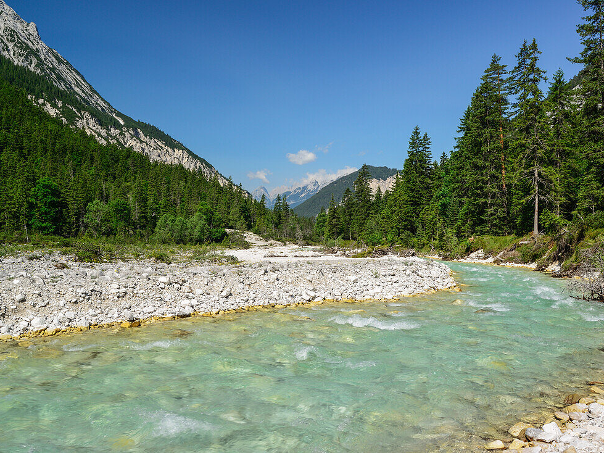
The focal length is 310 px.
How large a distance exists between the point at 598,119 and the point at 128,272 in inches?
1245

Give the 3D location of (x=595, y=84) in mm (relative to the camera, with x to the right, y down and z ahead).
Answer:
(22089, -10685, 22867)

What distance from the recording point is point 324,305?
12.7m

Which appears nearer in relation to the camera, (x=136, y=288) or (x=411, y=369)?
(x=411, y=369)

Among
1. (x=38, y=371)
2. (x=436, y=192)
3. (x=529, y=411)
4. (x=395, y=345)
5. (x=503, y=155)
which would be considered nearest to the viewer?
(x=529, y=411)

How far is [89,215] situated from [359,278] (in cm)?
6781

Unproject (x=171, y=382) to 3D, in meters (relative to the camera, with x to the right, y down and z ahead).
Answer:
(-2.59, 3.09, 6.18)

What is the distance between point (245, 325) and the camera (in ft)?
32.8

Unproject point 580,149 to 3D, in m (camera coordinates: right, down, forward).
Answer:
(23.01, -6.33, 25.10)

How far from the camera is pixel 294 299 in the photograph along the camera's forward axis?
13.2 m

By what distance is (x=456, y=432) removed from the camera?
4.50 meters

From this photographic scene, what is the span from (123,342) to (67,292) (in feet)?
13.1

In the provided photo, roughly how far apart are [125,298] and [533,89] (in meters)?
38.1

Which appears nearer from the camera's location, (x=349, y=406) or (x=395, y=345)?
(x=349, y=406)

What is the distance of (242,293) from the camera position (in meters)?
13.1

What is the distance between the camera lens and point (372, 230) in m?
63.1

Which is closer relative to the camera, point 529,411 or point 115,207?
point 529,411

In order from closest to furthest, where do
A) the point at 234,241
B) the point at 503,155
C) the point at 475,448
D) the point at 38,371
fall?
1. the point at 475,448
2. the point at 38,371
3. the point at 503,155
4. the point at 234,241

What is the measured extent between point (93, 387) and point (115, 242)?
45.4m

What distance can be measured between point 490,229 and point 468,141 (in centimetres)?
1239

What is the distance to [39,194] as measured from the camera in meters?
55.6

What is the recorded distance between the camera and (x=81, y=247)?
24.0 m

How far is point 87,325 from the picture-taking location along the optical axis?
9.27m
